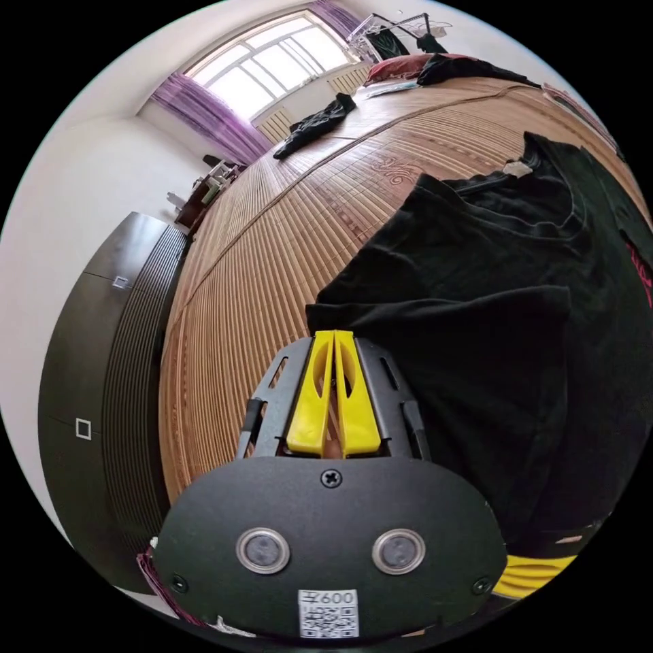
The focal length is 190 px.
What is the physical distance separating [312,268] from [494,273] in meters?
0.250

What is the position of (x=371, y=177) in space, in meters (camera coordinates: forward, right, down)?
(0.289, 0.077, -0.296)

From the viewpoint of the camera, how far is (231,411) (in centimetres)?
30.8

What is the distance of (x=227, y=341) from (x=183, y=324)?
0.401 metres

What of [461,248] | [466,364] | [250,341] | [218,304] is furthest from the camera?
[218,304]

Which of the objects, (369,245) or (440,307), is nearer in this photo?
(440,307)

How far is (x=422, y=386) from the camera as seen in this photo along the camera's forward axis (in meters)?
0.164

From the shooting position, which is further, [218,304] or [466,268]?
[218,304]

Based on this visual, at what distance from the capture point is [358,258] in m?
0.236

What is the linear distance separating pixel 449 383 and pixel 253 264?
0.430m

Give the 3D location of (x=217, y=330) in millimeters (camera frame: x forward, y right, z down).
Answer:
(411, -269, -8)

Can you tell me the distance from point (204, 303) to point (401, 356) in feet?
1.901

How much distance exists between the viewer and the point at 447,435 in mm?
139

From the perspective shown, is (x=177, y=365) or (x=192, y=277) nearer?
(x=177, y=365)

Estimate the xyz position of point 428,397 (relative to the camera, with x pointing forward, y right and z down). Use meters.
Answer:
(0.158, 0.091, 0.059)

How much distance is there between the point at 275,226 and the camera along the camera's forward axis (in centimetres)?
40.3

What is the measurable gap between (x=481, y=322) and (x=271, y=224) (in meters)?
0.475

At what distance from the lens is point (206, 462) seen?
31.3cm

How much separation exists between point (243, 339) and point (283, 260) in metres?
0.167

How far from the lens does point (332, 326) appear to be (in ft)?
0.729

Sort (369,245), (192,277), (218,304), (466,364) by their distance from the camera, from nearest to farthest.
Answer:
1. (466,364)
2. (369,245)
3. (218,304)
4. (192,277)

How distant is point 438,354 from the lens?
0.164 m

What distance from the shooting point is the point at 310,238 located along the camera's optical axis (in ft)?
1.049
